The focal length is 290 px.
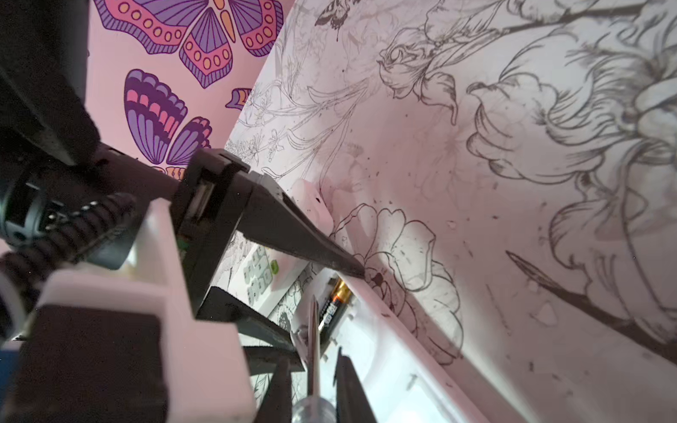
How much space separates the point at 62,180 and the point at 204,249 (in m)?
0.064

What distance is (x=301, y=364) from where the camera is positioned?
0.561 feet

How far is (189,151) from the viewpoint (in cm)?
49.7

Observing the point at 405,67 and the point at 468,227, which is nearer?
the point at 468,227

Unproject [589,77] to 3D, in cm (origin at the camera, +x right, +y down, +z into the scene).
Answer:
(9.5, -4.8, 11.9)

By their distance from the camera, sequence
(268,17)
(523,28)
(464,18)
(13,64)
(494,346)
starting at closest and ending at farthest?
1. (13,64)
2. (494,346)
3. (523,28)
4. (464,18)
5. (268,17)

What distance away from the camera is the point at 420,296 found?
5.72 inches

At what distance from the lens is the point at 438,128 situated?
162 mm

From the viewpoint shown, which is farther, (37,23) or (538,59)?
(538,59)

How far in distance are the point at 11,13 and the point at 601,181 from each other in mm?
196

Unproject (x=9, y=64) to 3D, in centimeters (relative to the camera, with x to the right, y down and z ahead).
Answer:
(-10.4, -4.3, 8.1)

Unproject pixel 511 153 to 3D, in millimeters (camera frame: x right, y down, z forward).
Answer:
(74, -23, 132)

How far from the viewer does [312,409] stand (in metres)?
0.071

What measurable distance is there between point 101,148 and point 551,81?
19.9 cm

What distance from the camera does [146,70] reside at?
0.402 m

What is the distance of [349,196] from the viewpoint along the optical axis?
0.657 feet

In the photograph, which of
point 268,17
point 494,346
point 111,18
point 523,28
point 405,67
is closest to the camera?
point 494,346

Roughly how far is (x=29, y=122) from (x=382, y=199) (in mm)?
164

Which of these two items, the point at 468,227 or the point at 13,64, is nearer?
the point at 13,64

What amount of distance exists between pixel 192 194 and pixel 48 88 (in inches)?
2.29

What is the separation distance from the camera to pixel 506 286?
120mm

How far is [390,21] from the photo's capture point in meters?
0.216

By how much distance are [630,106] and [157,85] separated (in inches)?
20.09
